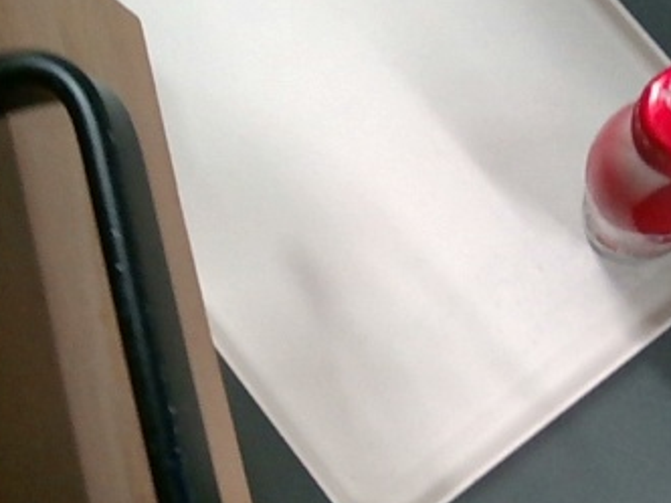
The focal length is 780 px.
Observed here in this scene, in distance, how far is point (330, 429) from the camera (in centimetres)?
40.6

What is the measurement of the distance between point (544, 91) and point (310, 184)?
0.131 metres

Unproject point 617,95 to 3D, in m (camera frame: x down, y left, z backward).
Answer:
(-0.079, -0.142, -0.381)

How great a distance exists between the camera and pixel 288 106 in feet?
1.400

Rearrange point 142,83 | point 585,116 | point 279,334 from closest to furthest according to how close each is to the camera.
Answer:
point 142,83 → point 585,116 → point 279,334

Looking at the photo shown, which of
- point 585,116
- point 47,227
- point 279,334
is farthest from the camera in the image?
point 279,334

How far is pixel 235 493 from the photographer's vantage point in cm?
20.9

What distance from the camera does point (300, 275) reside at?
417mm

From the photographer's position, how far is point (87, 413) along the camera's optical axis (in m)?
0.180

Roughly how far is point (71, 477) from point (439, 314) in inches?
9.95

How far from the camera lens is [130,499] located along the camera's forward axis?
0.605ft

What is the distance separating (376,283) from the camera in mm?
406

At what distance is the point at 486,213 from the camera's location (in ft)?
1.293

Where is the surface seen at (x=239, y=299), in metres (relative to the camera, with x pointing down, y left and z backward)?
(0.026, 0.049, -0.425)

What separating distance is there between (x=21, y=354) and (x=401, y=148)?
10.71 inches

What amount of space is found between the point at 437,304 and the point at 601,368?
3.50 inches

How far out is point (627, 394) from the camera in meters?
0.368

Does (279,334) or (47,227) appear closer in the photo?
(47,227)

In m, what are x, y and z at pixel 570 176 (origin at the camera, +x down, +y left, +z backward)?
(-0.038, -0.119, -0.384)

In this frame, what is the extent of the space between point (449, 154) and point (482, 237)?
0.046 meters

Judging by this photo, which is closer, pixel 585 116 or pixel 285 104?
pixel 585 116

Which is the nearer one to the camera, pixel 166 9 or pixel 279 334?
pixel 279 334

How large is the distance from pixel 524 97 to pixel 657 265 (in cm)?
10.9
